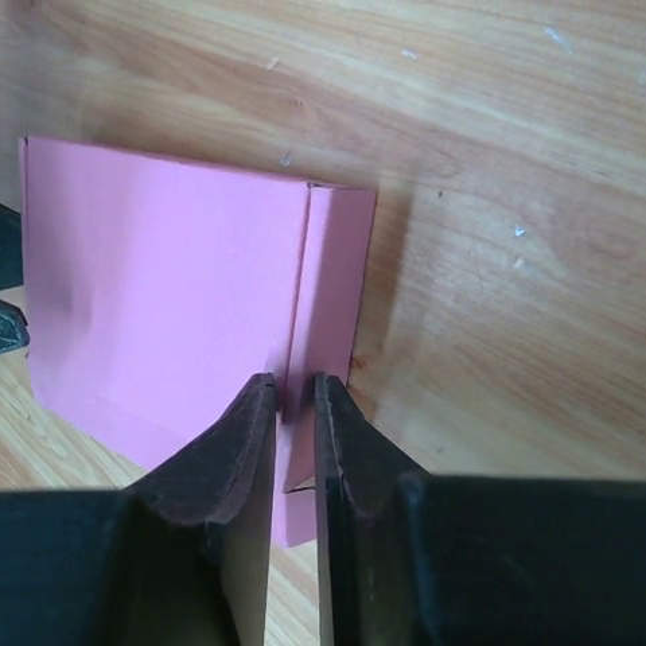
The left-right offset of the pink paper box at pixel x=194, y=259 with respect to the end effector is 0.02 m to the left.
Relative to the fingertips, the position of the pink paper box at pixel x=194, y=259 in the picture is higher.
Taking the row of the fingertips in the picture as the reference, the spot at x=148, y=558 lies below it.
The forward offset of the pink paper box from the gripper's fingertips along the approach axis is 0.03 m.
